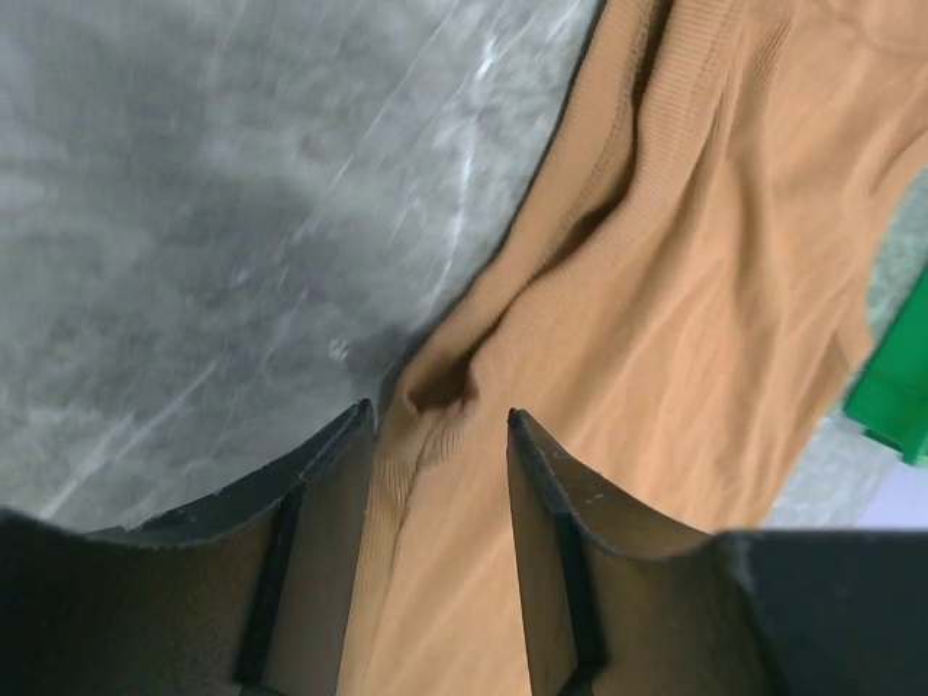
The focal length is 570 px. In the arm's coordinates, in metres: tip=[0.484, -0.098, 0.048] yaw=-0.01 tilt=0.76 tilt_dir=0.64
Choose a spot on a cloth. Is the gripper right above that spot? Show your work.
Cloth: at (664, 308)
Spot straight below the gripper: (378, 371)
Error right in the image ~ 0.128 m
Error up in the image ~ -0.005 m, after correcting for the viewing angle (in raw pixels, the point is above the landing spot)
Image right, in the arm's axes = (cos(yaw), sin(yaw)) = (cos(-0.01), sin(-0.01)) = (1.000, -0.010)
Image up, in the arm's axes = (-sin(yaw), cos(yaw)) = (0.010, 1.000)
Move = error right * image right + error up * image up = 0.128 * (1.000, -0.010) + (-0.005) * (0.010, 1.000) = (0.128, -0.006) m
New position = tip + move = (0.484, -0.098) + (0.128, -0.006) = (0.612, -0.104) m
Length of the move = sqrt(0.128**2 + (-0.006)**2) = 0.128 m
Lined up (within 0.02 m)? 0.128 >= 0.02, so no
